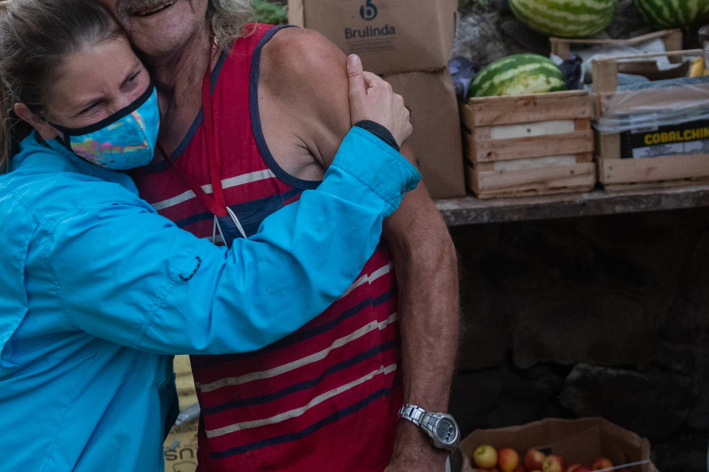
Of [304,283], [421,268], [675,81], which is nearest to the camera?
[304,283]

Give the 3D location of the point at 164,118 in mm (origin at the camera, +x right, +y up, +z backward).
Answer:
(-470, 293, -2170)

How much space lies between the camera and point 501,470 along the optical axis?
12.0 feet

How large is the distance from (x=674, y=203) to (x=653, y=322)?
1.19 meters

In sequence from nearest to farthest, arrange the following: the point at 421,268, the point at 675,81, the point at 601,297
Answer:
the point at 421,268 < the point at 675,81 < the point at 601,297

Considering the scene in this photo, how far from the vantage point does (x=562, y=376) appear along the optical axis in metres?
4.31

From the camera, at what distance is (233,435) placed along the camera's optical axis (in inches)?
84.0

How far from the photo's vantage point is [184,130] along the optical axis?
6.97 ft

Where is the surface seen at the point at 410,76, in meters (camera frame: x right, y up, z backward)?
(0.20, 0.56, -3.09)

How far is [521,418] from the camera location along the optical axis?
4.35 m

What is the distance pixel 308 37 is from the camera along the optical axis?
214cm

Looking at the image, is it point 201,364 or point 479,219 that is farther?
point 479,219

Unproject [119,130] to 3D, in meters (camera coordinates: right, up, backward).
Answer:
(-0.52, 0.23, -1.94)

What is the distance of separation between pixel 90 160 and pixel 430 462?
3.44 ft

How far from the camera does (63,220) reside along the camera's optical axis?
1.77 m

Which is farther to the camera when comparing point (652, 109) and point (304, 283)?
point (652, 109)

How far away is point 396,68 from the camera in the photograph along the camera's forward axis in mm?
3067

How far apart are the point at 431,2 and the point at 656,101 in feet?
2.89

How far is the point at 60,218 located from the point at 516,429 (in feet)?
8.45

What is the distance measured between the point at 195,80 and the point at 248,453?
91cm

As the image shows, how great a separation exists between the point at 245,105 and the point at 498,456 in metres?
2.22

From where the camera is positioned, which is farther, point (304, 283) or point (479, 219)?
point (479, 219)

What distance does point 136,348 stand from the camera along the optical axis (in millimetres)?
1966
